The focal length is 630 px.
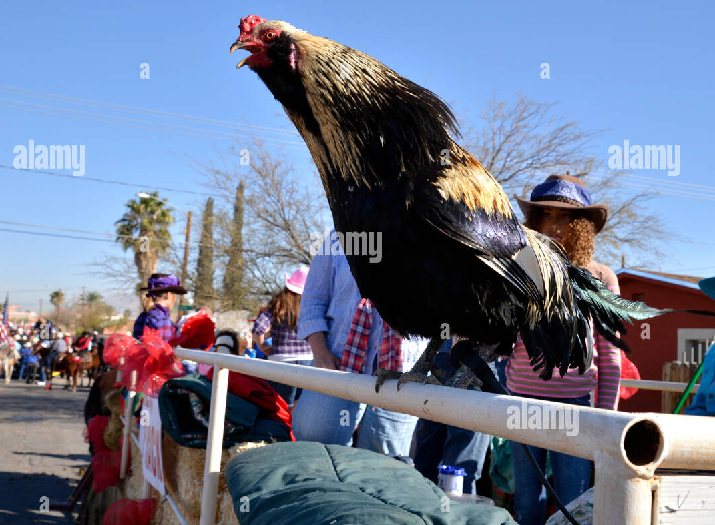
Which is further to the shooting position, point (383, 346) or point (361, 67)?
point (383, 346)

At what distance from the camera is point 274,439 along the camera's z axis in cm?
297

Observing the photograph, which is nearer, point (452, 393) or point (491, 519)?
point (452, 393)

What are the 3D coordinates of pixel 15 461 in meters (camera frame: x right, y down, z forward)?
(-5.33, 3.10, 9.64)

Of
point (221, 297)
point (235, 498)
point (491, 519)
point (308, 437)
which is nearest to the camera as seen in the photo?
point (491, 519)

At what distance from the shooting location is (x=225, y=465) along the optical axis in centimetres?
260

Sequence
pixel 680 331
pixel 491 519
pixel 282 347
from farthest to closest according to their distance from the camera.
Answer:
pixel 680 331 → pixel 282 347 → pixel 491 519

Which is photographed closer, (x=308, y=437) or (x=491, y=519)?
(x=491, y=519)

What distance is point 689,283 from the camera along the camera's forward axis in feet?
45.4

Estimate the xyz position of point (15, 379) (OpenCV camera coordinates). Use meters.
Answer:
(-15.45, 5.28, 28.05)

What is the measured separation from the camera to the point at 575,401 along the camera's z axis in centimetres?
313

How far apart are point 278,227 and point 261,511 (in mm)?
17217

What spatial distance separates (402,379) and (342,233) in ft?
1.62

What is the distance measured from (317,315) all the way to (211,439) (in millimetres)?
1129

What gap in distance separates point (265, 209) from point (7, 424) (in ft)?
29.2

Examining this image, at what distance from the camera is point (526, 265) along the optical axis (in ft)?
6.22

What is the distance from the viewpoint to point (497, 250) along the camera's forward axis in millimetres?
1845

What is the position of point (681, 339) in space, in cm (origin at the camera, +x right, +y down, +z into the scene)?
(703, 167, 1377)

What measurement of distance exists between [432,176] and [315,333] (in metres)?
1.73

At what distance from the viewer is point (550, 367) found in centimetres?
215

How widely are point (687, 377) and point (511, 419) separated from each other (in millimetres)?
9140

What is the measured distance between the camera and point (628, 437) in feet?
2.09

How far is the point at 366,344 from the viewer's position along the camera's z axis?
3.33 m
